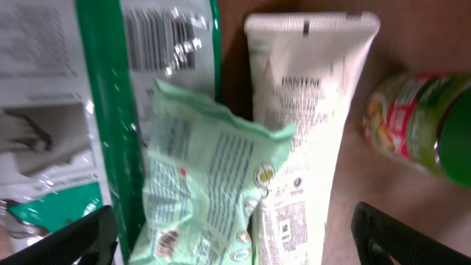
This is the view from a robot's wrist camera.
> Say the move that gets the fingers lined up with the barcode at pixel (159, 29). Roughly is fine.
left: 0.04m and up: 0.07m
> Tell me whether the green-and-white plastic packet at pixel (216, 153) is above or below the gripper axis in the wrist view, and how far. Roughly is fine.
up: 0.01m
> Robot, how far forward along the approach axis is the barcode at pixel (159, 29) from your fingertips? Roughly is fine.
0.07m
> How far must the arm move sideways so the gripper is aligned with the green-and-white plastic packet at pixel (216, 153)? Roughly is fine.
left: 0.01m
